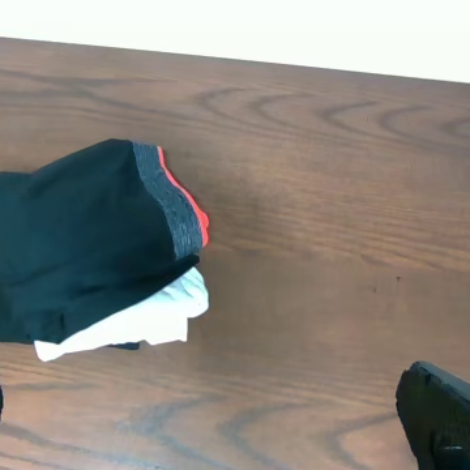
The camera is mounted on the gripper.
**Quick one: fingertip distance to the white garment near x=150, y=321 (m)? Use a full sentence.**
Distance from the claw tips to the white garment near x=150, y=321 is estimated at 0.391 m.

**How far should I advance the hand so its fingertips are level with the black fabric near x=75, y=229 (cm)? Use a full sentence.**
The fingertips would draw even with the black fabric near x=75, y=229 after a forward move of 33.4 cm.

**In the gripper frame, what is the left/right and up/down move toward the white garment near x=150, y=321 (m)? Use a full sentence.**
The alignment correction needed for the white garment near x=150, y=321 in the end effector's frame is 0.057 m left and 0.225 m down.

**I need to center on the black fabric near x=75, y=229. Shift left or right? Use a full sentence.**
For alignment with the black fabric near x=75, y=229, the direction of travel is left.

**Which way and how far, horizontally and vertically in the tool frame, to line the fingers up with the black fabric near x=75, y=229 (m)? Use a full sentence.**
The sideways and vertical offset from the gripper's axis to the black fabric near x=75, y=229 is 0.134 m left and 0.119 m down.

